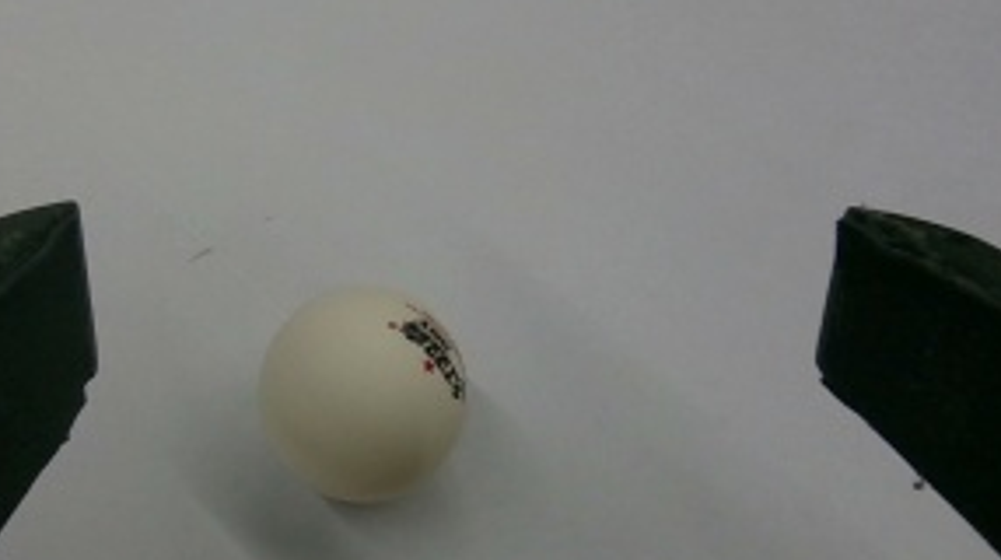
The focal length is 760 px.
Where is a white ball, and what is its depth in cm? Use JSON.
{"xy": [362, 386], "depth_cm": 13.1}
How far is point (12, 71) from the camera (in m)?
0.213
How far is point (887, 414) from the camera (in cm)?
8.2
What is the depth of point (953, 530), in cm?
16.8
